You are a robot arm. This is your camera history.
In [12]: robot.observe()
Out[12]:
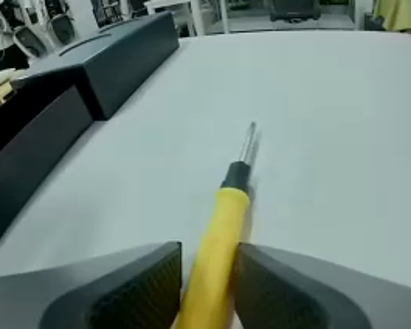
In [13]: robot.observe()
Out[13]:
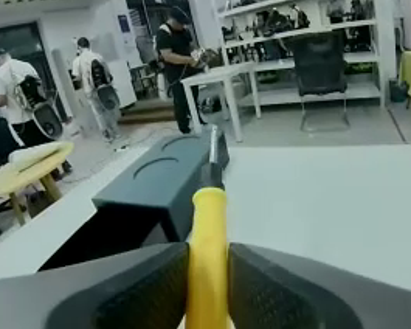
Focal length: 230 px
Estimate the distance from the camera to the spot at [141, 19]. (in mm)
5207 mm.
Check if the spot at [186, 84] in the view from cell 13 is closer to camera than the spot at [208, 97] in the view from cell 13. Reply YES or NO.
YES.
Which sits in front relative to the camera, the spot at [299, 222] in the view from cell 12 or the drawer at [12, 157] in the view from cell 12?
The spot at [299, 222] in the view from cell 12.
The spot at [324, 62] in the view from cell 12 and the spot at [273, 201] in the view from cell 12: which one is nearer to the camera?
The spot at [273, 201] in the view from cell 12.
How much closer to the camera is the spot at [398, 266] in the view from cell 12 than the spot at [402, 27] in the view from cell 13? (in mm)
3204 mm.
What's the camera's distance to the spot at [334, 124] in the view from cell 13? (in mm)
2267 mm.
